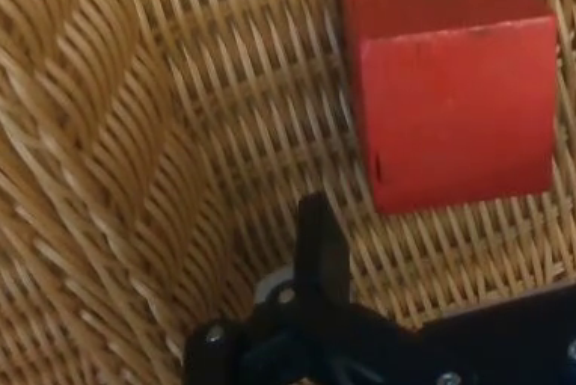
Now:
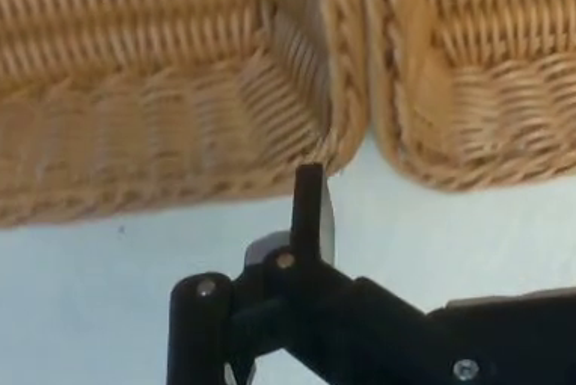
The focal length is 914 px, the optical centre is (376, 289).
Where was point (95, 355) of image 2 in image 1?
out of view
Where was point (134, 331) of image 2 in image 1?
out of view
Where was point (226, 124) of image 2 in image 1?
out of view
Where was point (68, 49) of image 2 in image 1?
out of view
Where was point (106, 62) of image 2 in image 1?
out of view
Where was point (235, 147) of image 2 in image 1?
out of view
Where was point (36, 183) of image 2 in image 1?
out of view
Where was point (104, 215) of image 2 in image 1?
out of view
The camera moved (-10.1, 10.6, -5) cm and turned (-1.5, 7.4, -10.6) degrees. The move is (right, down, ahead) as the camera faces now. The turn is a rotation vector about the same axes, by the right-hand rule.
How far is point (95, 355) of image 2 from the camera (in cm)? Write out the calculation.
Same point in image 1: out of view, so can't triangulate
Depth ~ 50.1 cm
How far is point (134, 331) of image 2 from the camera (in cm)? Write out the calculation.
Same point in image 1: out of view, so can't triangulate
Depth ~ 49.2 cm
